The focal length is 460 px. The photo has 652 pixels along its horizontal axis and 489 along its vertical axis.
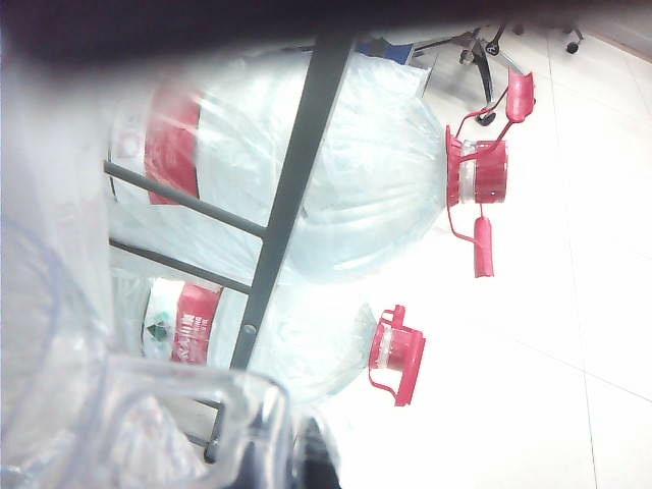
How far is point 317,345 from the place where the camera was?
632 mm

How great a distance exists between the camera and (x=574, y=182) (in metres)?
1.701

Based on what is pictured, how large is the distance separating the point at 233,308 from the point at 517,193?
121.8 cm

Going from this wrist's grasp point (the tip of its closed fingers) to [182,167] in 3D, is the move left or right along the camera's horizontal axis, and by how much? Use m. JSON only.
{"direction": "left", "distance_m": 0.134}

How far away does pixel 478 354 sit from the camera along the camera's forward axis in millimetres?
1064

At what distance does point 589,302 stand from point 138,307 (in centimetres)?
116.9

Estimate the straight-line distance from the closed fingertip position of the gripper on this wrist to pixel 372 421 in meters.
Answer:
0.847

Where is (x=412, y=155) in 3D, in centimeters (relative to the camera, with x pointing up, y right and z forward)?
(8.3, 7.1, 42.2)

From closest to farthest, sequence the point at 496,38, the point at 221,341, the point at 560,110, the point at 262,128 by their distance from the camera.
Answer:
the point at 262,128, the point at 221,341, the point at 496,38, the point at 560,110

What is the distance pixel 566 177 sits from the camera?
1.709 metres

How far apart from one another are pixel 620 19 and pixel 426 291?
270.0cm

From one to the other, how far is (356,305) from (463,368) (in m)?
0.477

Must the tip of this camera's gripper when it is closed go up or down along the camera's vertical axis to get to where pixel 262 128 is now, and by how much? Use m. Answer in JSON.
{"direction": "up", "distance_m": 0.143}

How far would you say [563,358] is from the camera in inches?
44.40

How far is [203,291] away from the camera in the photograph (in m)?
0.647

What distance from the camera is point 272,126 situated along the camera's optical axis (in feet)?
1.349

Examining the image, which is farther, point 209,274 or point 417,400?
point 417,400

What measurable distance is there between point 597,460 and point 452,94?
135.4 cm

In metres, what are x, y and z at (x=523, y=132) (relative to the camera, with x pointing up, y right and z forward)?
(0.448, 0.748, 1.844)

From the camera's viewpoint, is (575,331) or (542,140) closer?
(575,331)

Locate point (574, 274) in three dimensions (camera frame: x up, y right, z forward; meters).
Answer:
(-0.084, 0.694, 1.349)

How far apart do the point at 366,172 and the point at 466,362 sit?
0.758 m

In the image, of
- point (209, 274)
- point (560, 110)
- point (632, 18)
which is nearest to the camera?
point (209, 274)

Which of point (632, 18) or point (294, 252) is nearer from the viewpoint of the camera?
point (294, 252)

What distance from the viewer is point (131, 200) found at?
461 mm

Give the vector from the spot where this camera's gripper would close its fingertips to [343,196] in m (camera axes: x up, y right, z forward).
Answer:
(0.082, 0.017, 0.315)

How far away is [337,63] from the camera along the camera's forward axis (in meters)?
0.262
